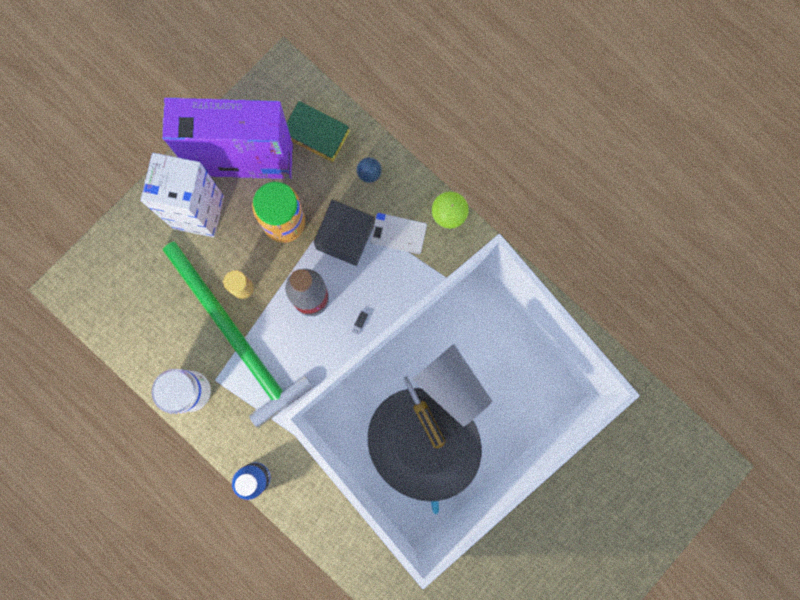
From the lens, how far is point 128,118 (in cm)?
234.7

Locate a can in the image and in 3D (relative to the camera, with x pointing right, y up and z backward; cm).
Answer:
(180, 391), at (-32.6, -13.6, -121.5)

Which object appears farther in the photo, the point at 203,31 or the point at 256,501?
the point at 203,31

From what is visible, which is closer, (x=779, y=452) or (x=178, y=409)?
(x=178, y=409)

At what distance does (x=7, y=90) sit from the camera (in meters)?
2.341

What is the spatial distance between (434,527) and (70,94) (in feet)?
5.655

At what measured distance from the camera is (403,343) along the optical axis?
4.449 ft

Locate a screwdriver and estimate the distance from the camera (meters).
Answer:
[426,418], 1.204 meters

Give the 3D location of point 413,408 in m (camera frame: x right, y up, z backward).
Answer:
(0.020, -0.161, -1.212)

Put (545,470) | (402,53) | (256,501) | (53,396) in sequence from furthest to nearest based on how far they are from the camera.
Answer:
(402,53), (53,396), (256,501), (545,470)

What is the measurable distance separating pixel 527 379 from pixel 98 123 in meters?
1.591

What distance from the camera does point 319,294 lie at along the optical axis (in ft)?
3.966

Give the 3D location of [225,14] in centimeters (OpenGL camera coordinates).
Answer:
(-51.1, 83.6, -239.5)

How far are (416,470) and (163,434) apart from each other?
121.1 centimetres

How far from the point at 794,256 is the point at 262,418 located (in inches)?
69.78

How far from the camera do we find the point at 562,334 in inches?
48.21

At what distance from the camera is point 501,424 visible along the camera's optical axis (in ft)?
4.422

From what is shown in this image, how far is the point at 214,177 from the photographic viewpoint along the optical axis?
4.519 ft

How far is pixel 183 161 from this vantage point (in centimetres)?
117.0
